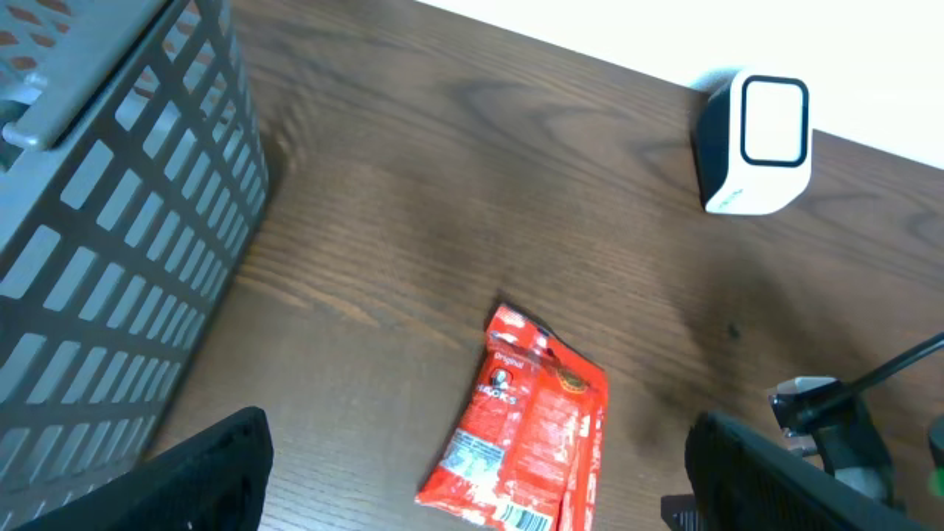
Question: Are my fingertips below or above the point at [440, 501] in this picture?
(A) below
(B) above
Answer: (B)

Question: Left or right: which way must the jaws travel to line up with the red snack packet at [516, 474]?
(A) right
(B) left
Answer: (A)

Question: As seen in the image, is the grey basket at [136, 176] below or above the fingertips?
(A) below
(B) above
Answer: (B)

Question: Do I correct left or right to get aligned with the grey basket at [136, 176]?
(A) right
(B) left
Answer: (B)

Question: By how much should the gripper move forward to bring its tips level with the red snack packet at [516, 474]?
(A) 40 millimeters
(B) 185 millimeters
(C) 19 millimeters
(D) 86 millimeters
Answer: (B)

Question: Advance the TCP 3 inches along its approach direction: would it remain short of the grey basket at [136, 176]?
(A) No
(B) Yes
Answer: (B)

